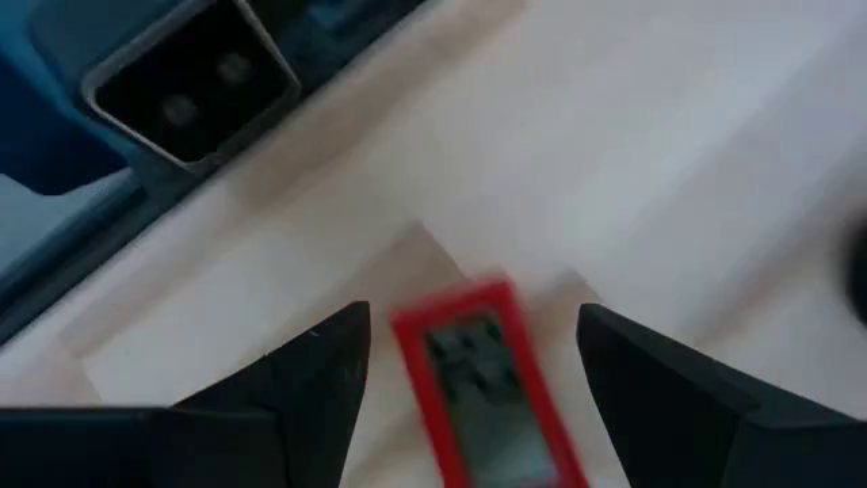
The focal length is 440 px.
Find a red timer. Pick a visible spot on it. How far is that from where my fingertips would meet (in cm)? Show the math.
Where the fingertips would meet: at (476, 322), depth ≈ 10.9 cm
Red timer: at (497, 435), depth ≈ 11.4 cm
Forward = object depth − fingertip depth = 11.4 − 10.9 = 0.5 cm
Right of the fingertips ≈ 0.6 cm
Down from the fingertips ≈ 3.0 cm
Straight-line distance = √(forward² + right² + down²) = √(0.5² + 0.6² + 3.0²) = 3.1 cm
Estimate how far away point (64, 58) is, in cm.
9.3
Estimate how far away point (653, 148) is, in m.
0.134
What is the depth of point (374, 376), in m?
0.130
